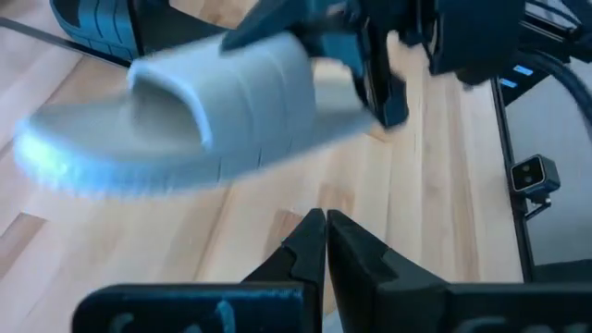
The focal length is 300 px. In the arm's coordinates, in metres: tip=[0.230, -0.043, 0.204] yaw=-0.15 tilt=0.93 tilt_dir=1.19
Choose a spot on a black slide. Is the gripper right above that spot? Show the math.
Black slide: at (124, 30)
Going straight down, the gripper lands at: (246, 300)
Offset right in the image: about -0.161 m
Offset up in the image: about 0.251 m
Image right, in the arm's axes = (cos(yaw), sin(yaw)) = (cos(-0.15), sin(-0.15)) = (0.989, -0.149)
Image up, in the arm's axes = (-sin(yaw), cos(yaw)) = (0.149, 0.989)
Move = offset right * image right + offset up * image up = -0.161 * (0.989, -0.149) + 0.251 * (0.149, 0.989) = (-0.122, 0.272) m
Goal = tip + move = (0.230, -0.043) + (-0.122, 0.272) = (0.108, 0.229) m
Distance to move = sqrt((-0.122)^2 + 0.272^2) = 0.298 m
Lined up (within 0.02 m)? 0.298 >= 0.02, so no
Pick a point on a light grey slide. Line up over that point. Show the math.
Light grey slide: at (215, 98)
Going straight down, the gripper lands at: (246, 300)
Offset right in the image: about -0.048 m
Offset up in the image: about 0.061 m
Image right, in the arm's axes = (cos(yaw), sin(yaw)) = (cos(-0.15), sin(-0.15)) = (0.989, -0.149)
Image up, in the arm's axes = (-sin(yaw), cos(yaw)) = (0.149, 0.989)
Move = offset right * image right + offset up * image up = -0.048 * (0.989, -0.149) + 0.061 * (0.149, 0.989) = (-0.038, 0.067) m
Goal = tip + move = (0.230, -0.043) + (-0.038, 0.067) = (0.192, 0.024) m
Distance to move = sqrt((-0.038)^2 + 0.067^2) = 0.077 m
Lined up to begin with (within 0.02 m)? 0.077 >= 0.02, so no
